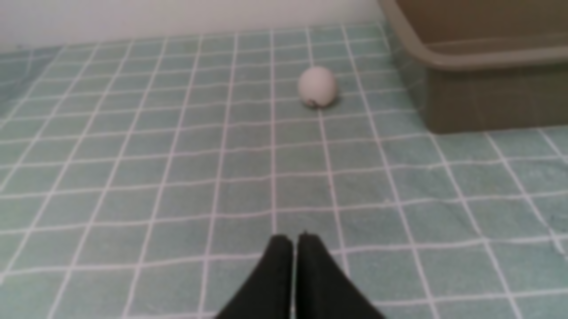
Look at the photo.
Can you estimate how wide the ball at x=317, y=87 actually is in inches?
1.5 in

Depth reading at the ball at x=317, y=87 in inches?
15.1 in

